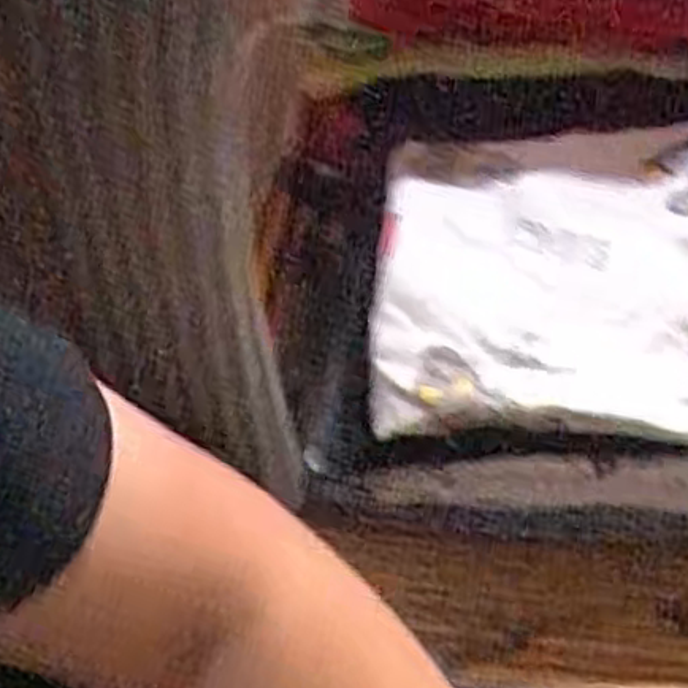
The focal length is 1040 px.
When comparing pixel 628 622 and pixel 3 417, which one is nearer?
pixel 3 417

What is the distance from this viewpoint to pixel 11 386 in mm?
306

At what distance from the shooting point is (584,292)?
20.54 inches

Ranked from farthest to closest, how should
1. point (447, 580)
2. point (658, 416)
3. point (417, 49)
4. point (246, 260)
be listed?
1. point (417, 49)
2. point (447, 580)
3. point (658, 416)
4. point (246, 260)

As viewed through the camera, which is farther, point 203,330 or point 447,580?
point 447,580

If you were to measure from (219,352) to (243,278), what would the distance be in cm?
4.3

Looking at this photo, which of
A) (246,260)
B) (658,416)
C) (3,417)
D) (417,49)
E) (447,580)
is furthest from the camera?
(417,49)

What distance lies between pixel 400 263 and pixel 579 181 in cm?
10.5

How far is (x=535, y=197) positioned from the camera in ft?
1.770

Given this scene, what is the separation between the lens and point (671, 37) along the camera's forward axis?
0.563m

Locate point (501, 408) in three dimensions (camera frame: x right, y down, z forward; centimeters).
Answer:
(7.3, 3.0, 47.5)

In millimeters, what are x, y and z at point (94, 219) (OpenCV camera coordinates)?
(-95, -47, 403)

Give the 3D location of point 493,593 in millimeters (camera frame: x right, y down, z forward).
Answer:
(77, 128, 527)

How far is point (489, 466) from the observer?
0.499 m

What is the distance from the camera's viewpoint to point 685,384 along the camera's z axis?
0.484 m

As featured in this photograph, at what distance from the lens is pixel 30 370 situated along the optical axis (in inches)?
11.95

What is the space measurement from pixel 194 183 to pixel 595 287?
9.07 inches

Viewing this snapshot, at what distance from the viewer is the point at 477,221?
1.760ft

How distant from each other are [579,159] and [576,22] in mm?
79

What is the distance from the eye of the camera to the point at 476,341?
501 millimetres

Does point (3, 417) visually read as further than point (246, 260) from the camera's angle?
No

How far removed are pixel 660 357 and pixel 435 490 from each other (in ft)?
0.425

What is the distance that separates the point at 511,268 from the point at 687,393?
0.359 ft
